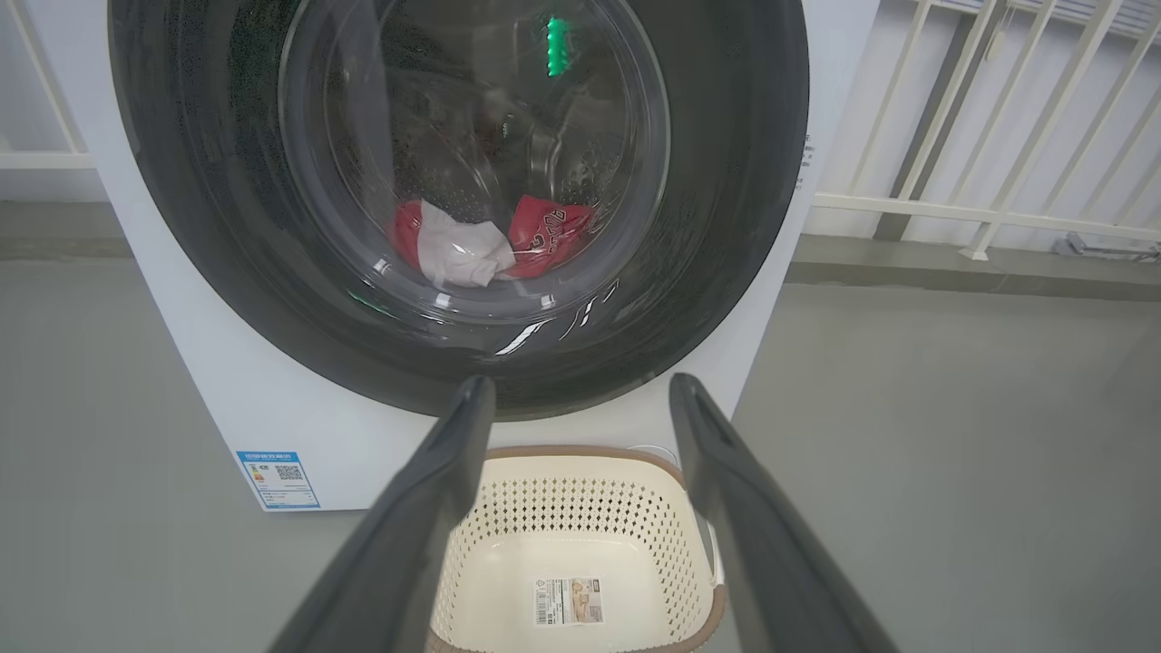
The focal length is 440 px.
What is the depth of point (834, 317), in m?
1.241
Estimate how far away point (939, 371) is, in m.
1.051
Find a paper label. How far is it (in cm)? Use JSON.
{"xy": [566, 597], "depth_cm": 54.3}
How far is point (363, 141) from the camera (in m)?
0.422
